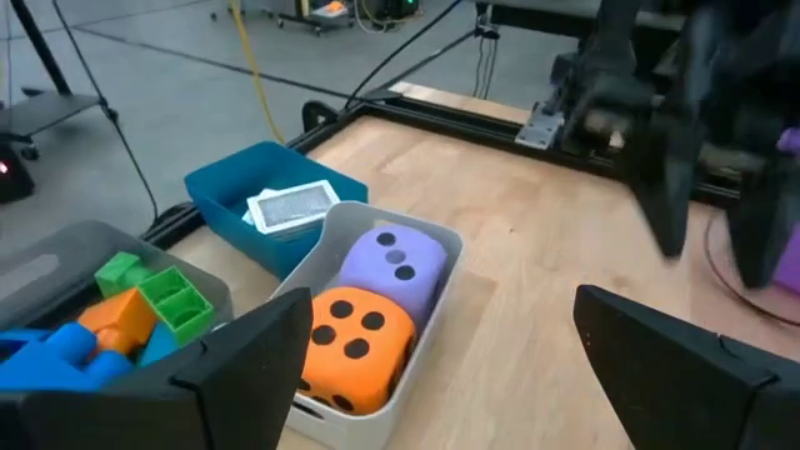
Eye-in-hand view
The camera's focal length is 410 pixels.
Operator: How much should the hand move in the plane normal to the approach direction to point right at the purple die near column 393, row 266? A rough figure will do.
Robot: left by 2 centimetres; down by 9 centimetres
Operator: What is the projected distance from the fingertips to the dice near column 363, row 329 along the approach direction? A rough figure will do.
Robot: 15 centimetres
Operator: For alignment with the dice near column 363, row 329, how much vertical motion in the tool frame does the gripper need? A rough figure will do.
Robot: down by 11 centimetres
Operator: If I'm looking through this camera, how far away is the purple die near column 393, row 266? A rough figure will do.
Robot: 33 centimetres
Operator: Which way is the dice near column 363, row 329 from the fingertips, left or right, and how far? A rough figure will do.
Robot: left by 4 centimetres
